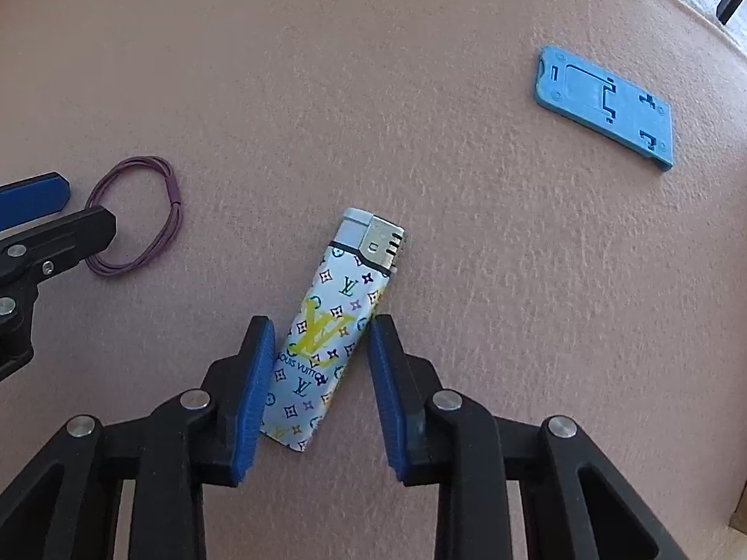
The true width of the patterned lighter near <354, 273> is 0.8 inches.
